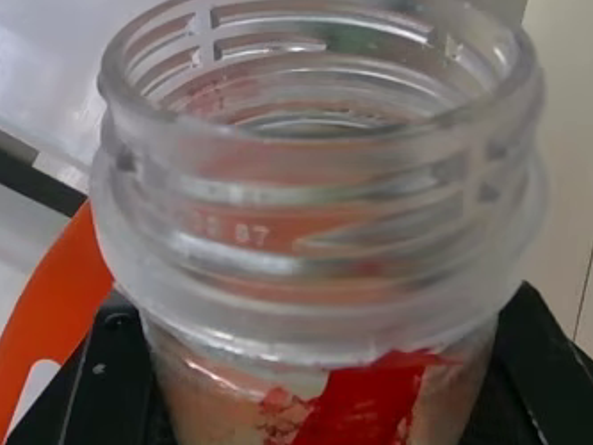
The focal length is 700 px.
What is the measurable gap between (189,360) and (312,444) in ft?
0.044

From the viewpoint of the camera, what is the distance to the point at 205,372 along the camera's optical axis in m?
0.063

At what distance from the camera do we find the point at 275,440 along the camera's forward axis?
0.207ft

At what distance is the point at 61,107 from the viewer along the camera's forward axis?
700 millimetres

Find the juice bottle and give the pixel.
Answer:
(321, 228)

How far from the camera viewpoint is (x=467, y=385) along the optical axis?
2.67 inches

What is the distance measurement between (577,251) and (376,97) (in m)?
0.234

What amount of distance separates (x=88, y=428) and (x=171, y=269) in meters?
0.016

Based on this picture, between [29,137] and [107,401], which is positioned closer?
[107,401]

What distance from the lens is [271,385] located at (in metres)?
0.061

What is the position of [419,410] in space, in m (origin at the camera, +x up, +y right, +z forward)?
(-0.017, 0.011, 0.064)

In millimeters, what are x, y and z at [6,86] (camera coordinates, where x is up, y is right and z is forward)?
(137, -292, 676)

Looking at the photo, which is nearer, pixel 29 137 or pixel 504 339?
pixel 504 339

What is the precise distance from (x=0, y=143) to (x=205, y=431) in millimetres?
651

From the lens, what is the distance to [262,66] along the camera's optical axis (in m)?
0.079

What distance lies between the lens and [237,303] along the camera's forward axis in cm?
6.0

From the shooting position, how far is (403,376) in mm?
61
